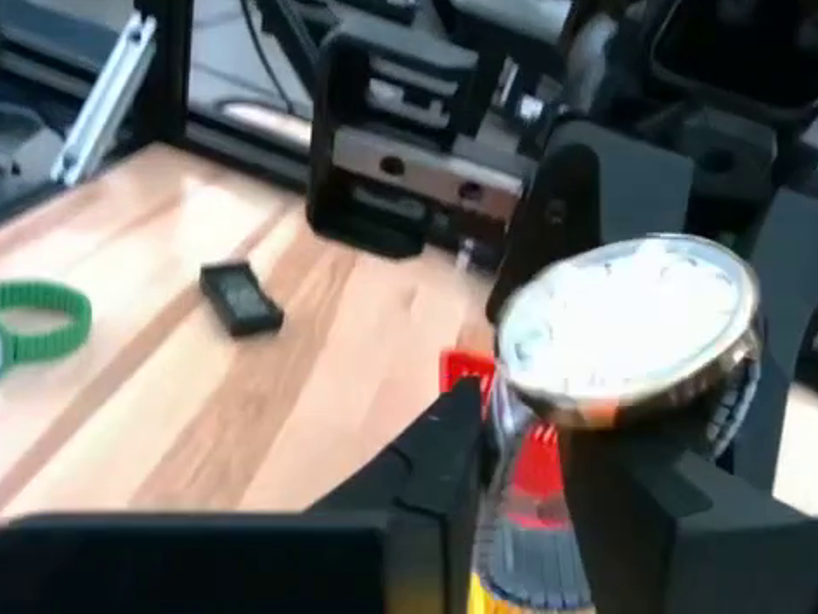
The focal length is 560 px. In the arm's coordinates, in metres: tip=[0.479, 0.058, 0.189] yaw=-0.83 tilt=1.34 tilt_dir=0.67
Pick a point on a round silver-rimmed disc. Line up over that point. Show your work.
Round silver-rimmed disc: pixel (626, 326)
Where the gripper would land: below the image
Error right in the image ~ 0.004 m
Error up in the image ~ -0.012 m (measured parallel to the ground, though from here the point appears above the landing spot)
Image right, in the arm's axes = (cos(yaw), sin(yaw)) = (cos(-0.83), sin(-0.83)) = (0.675, -0.738)
Image up, in the arm's axes = (-sin(yaw), cos(yaw)) = (0.738, 0.675)
Move = error right * image right + error up * image up = 0.004 * (0.675, -0.738) + (-0.012) * (0.738, 0.675) = (-0.006, -0.011) m
Target = tip + move = (0.479, 0.058) + (-0.006, -0.011) = (0.473, 0.047) m
Distance to move = sqrt((-0.006)**2 + (-0.011)**2) = 0.013 m
Already lined up (within 0.02 m)? 0.013 < 0.02, so yes
